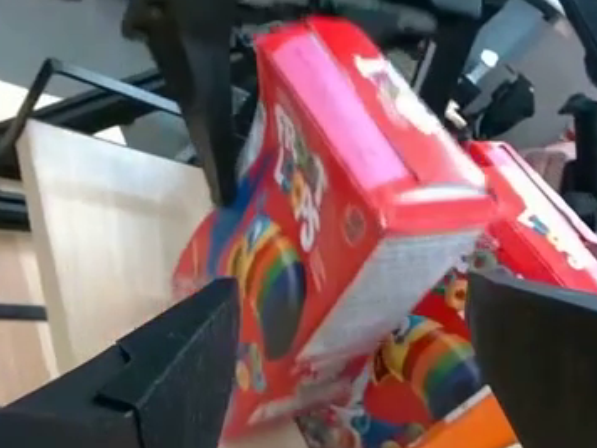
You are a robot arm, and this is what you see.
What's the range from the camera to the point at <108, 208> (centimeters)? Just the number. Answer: 24.7
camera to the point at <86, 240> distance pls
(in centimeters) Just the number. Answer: 22.6
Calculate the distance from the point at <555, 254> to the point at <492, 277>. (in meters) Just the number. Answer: 0.087
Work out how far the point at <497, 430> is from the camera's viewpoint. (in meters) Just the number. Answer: 0.122
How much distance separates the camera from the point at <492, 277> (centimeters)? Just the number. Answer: 9.5
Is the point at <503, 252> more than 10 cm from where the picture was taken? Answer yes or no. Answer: Yes.
